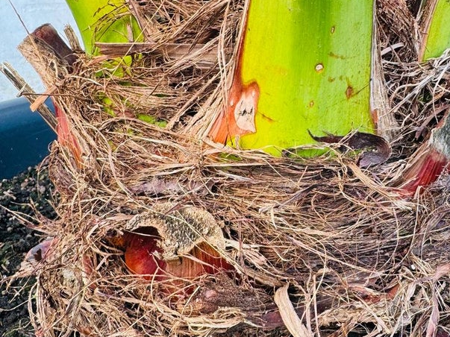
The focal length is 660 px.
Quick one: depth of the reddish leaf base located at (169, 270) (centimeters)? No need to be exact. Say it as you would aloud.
Forty-eight centimetres

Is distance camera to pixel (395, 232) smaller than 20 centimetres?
Nope

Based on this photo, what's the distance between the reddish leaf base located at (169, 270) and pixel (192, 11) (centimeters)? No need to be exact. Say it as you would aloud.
Nineteen centimetres

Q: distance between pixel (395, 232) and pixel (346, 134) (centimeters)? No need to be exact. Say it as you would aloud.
Eight centimetres

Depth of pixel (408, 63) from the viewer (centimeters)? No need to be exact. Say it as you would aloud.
Fifty-one centimetres

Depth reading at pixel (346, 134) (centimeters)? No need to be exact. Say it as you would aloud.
Forty-five centimetres

